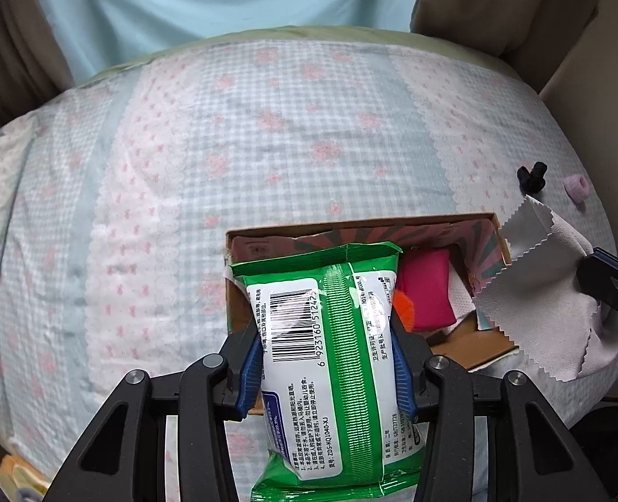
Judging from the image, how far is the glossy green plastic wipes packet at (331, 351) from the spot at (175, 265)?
29.9 cm.
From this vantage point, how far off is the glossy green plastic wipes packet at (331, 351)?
9.1 cm.
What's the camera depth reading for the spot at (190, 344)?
29.9 cm.
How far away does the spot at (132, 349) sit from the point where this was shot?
28.4 cm.
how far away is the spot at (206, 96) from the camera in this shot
42.0 cm.
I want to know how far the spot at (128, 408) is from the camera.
5.5 cm.
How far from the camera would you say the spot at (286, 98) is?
42.3 cm.
